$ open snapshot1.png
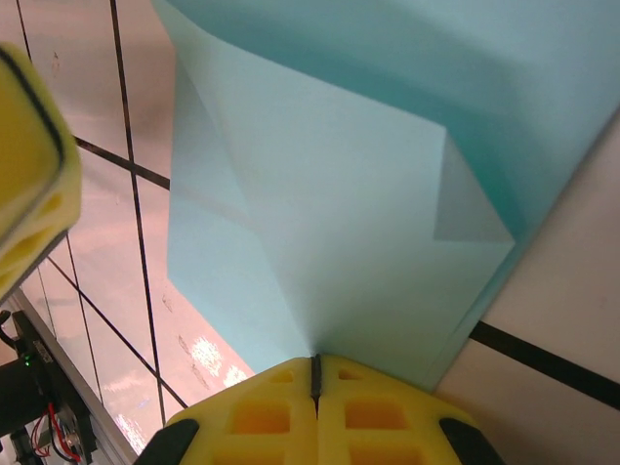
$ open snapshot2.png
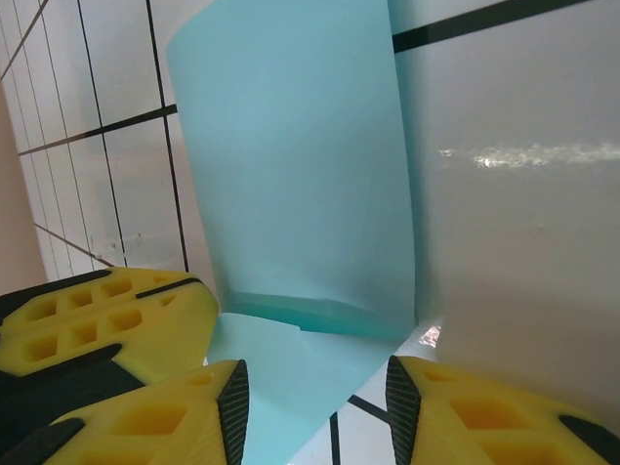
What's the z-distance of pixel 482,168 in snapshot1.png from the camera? 6 centimetres.
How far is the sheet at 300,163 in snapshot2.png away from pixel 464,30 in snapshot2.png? 6 centimetres.
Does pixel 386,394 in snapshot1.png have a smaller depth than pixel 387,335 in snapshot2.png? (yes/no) Yes.
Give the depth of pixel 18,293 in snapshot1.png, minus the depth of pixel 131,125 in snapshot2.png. 21 centimetres.
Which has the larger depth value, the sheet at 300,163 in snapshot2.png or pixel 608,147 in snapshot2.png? The sheet at 300,163 in snapshot2.png.
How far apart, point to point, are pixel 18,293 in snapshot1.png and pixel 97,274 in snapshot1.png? 31 centimetres.
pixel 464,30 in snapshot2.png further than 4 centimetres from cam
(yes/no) Yes.
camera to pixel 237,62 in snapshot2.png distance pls 13 centimetres.
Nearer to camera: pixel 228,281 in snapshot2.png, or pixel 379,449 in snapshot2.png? Pixel 379,449 in snapshot2.png.
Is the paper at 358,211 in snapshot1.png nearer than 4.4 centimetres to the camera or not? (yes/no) No.
